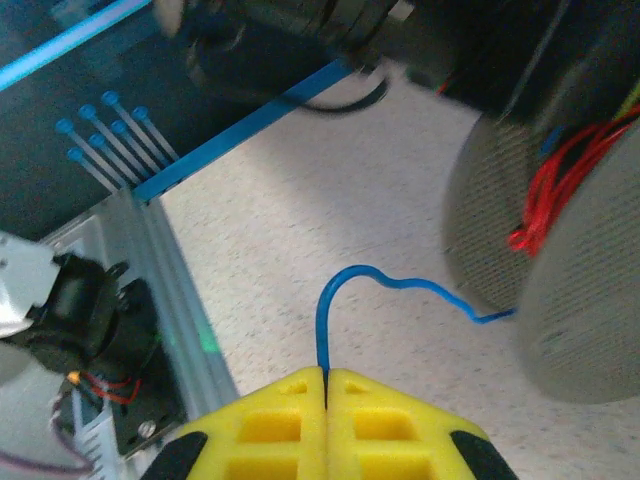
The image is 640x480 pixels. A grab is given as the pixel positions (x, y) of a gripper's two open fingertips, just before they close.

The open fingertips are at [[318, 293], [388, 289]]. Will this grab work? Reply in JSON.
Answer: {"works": true}

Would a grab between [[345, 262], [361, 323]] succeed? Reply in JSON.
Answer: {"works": false, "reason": "finger_hits_object"}

